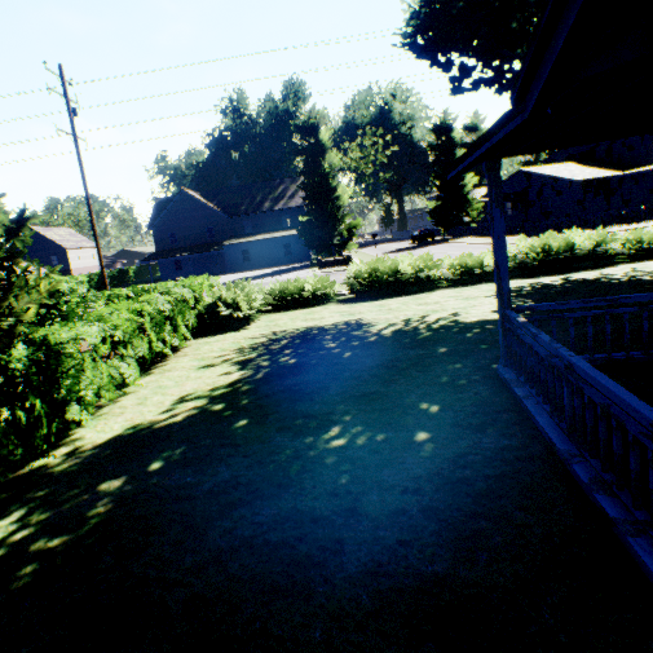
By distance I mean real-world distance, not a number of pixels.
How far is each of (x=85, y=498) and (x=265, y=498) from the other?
2.40m

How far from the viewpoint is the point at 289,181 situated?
55306 millimetres

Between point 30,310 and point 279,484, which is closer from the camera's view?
point 279,484

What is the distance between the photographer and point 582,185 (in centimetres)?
4087

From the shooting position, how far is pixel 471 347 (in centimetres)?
919

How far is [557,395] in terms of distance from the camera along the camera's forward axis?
5.13 metres

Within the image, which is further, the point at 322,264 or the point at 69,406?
the point at 322,264

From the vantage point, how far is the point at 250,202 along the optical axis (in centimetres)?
5316

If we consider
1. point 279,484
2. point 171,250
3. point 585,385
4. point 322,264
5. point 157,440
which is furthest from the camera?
point 171,250

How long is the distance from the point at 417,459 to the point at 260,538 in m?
2.07

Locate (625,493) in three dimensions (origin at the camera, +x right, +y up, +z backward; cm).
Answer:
(258, -143, -392)

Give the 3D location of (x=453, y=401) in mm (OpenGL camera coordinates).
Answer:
(1939, -1135, -6687)

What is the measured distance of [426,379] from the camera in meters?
7.72

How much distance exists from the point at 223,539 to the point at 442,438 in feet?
9.73

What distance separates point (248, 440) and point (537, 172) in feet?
150

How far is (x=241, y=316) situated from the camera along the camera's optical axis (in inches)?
566

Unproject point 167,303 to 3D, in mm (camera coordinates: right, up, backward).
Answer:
(-4634, 697, -11682)

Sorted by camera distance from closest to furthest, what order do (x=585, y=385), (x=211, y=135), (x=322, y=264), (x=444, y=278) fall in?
(x=585, y=385) < (x=444, y=278) < (x=322, y=264) < (x=211, y=135)

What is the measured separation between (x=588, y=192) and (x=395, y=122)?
4390 centimetres

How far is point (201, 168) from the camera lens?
62452mm

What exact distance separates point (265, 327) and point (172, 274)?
43.9 meters

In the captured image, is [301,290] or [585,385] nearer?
[585,385]

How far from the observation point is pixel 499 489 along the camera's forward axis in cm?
453
